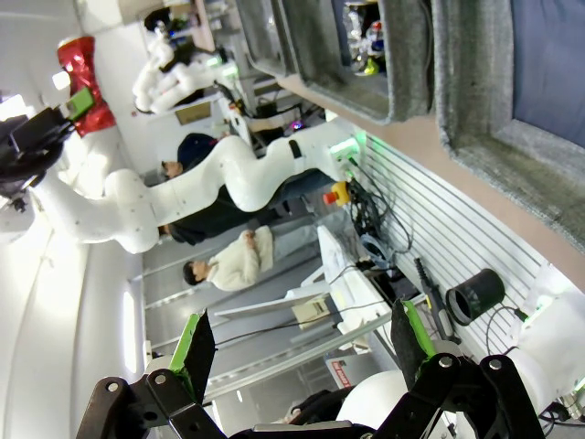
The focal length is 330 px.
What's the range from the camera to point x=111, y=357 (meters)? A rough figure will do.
2.30
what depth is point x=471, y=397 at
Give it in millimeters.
85
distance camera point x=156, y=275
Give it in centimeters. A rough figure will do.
385
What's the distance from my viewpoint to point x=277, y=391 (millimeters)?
2713
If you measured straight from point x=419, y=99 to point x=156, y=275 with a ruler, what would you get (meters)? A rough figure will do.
4.00
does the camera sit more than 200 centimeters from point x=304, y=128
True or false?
true
